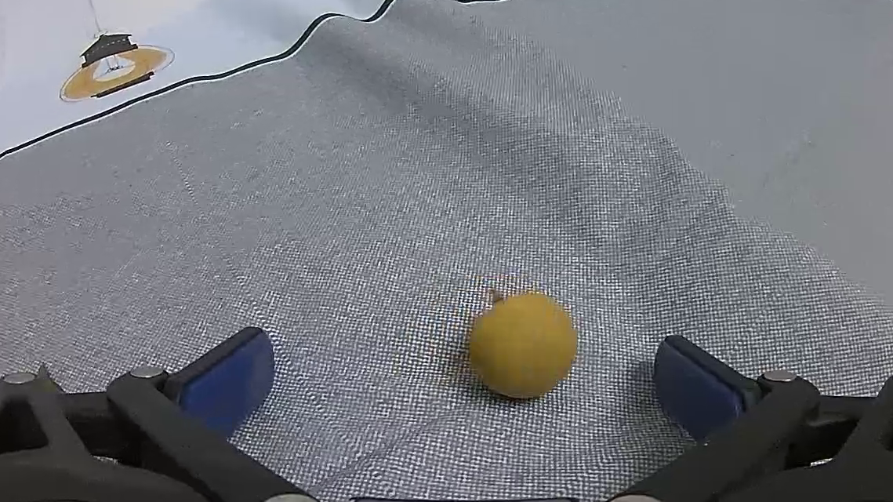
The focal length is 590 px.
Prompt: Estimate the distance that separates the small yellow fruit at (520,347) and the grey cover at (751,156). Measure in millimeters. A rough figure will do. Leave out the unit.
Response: 146

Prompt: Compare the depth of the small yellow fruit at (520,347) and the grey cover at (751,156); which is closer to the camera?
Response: small yellow fruit

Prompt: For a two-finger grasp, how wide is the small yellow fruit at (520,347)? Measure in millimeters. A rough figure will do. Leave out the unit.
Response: 25

